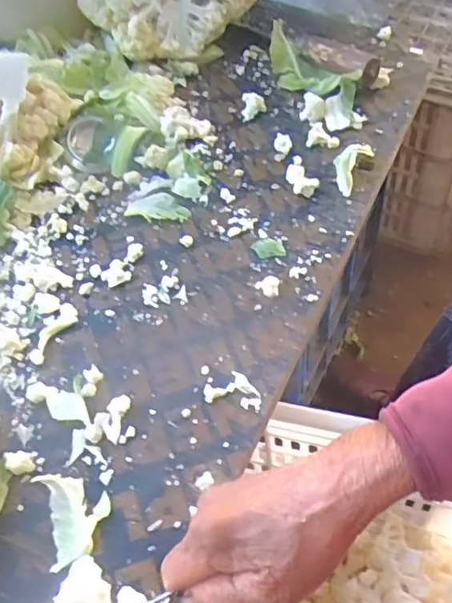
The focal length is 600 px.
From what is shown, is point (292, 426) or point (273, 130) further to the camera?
point (273, 130)

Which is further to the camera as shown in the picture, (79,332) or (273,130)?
(273,130)

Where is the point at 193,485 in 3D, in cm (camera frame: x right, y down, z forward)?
(-2.1, 12.1, 39.0)

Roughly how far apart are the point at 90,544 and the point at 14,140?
1.201 ft

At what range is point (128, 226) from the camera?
21.11 inches

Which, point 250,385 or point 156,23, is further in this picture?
point 156,23

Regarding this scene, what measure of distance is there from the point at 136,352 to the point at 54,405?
6.9 centimetres

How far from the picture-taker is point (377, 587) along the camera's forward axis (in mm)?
520

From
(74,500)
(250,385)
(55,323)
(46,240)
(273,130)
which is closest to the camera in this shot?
(74,500)

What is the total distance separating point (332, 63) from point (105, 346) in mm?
376

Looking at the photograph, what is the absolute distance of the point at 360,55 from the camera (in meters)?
0.606

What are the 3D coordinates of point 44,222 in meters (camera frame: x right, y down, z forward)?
(-0.156, -0.067, 0.543)

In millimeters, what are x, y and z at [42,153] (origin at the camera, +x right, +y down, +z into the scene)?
(-165, -132, 573)

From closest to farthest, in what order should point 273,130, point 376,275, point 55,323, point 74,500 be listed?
point 74,500
point 55,323
point 273,130
point 376,275

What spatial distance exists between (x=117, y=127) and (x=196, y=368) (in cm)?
27.2

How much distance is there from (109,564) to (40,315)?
20.4cm

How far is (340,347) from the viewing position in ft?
2.774

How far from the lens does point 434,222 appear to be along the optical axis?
906 mm

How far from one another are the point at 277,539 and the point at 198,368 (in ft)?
0.595

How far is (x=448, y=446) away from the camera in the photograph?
0.923 ft

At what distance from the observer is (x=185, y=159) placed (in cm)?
56.0

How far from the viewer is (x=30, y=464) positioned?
0.399m

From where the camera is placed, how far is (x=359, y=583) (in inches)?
20.57
